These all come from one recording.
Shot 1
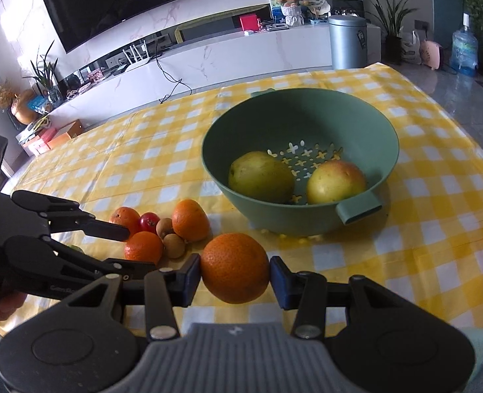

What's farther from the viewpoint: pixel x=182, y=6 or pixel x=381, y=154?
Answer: Of pixel x=182, y=6 and pixel x=381, y=154, the one with the larger depth is pixel x=182, y=6.
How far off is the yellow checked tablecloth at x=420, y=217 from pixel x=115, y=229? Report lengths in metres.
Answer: The Euclidean distance from pixel x=115, y=229 to the yellow checked tablecloth at x=420, y=217 measures 0.337 m.
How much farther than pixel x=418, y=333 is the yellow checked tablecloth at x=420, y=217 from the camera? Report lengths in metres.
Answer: Relative to the camera, the yellow checked tablecloth at x=420, y=217 is deeper than pixel x=418, y=333 by 0.171 m.
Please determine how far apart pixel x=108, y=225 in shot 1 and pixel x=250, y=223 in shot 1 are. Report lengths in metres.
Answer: Between pixel x=108, y=225 in shot 1 and pixel x=250, y=223 in shot 1, the distance is 0.157 m.
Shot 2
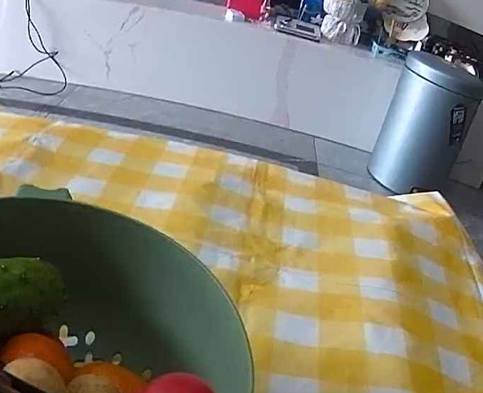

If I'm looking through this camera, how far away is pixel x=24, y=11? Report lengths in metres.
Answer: Relative to the camera, pixel x=24, y=11 sits at a depth of 1.617 m.
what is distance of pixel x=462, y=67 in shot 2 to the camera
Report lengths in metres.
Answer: Pixel x=462, y=67 in shot 2 appears at a camera distance of 1.680 m.
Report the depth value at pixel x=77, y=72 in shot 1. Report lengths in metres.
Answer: The photo places pixel x=77, y=72 in shot 1 at a depth of 1.716 m.
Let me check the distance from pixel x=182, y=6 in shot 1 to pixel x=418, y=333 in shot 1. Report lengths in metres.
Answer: The distance separating pixel x=182, y=6 in shot 1 and pixel x=418, y=333 in shot 1 is roughly 2.058 m.
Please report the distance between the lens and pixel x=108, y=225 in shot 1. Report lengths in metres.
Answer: The distance between the camera and pixel x=108, y=225 in shot 1 comes out to 0.237 m.
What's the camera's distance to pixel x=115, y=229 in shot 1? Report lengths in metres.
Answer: The camera sees pixel x=115, y=229 in shot 1 at a depth of 0.245 m.
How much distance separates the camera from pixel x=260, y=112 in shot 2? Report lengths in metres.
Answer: In camera coordinates, pixel x=260, y=112 in shot 2 has a depth of 1.762 m.
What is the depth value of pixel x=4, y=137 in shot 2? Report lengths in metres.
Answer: Pixel x=4, y=137 in shot 2 sits 0.493 m from the camera.
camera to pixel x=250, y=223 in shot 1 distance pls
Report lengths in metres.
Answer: The distance between the camera and pixel x=250, y=223 in shot 1 comes out to 0.273 m.
